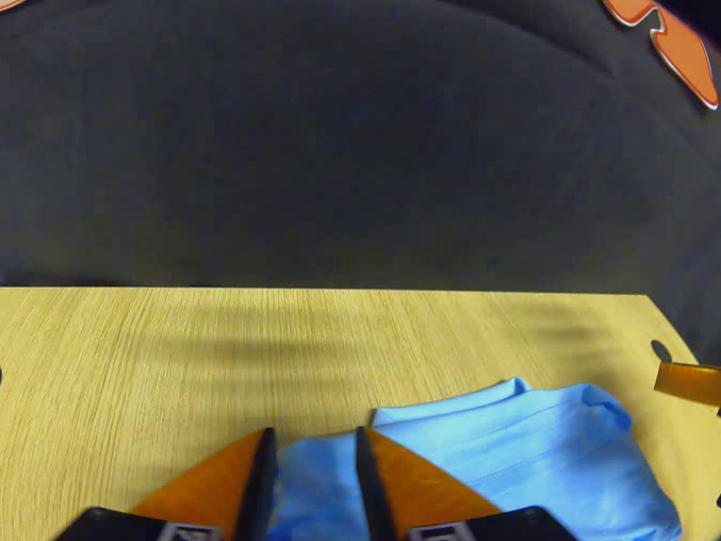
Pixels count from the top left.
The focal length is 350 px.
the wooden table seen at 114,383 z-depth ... 19.7 cm
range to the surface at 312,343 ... 28.1 cm
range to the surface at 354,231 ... 27.6 cm
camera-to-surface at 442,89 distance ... 19.3 cm
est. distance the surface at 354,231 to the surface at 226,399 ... 17.8 cm
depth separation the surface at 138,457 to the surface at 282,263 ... 13.7 cm
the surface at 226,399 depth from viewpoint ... 21.5 cm
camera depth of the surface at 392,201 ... 25.8 cm
